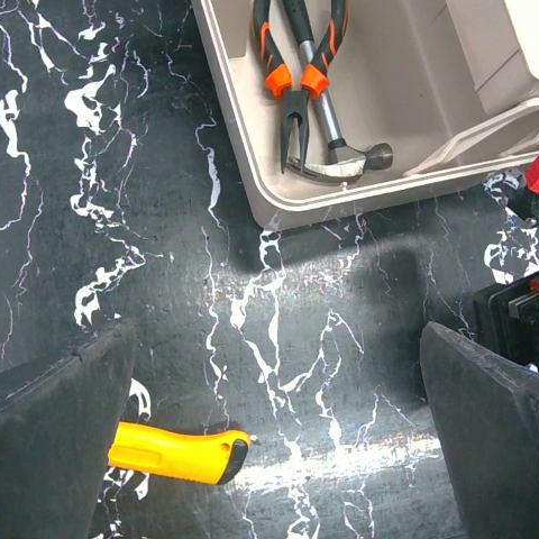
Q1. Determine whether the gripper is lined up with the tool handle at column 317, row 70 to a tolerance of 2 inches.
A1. No

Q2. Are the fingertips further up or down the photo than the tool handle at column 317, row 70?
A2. Down

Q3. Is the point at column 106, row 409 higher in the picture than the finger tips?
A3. No

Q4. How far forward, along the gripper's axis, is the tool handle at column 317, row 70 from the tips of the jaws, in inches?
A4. 10.5 inches

